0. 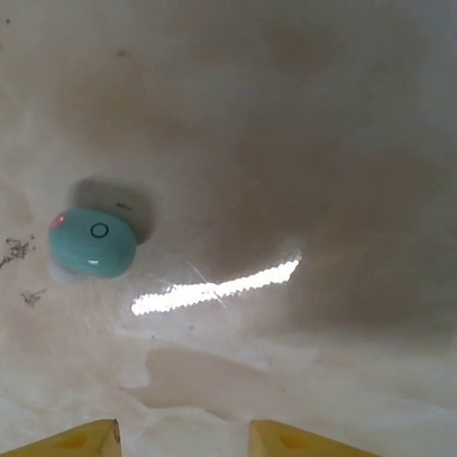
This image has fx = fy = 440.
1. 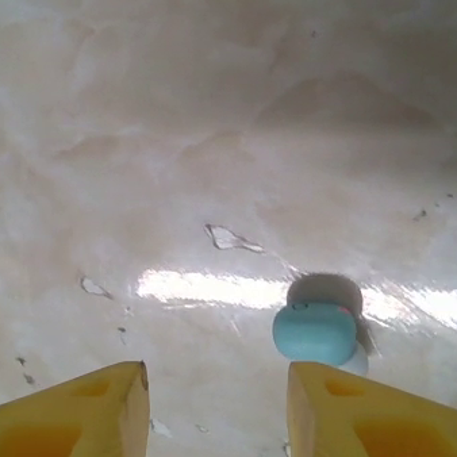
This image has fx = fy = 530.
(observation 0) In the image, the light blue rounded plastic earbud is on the left.
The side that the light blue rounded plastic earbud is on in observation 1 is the right.
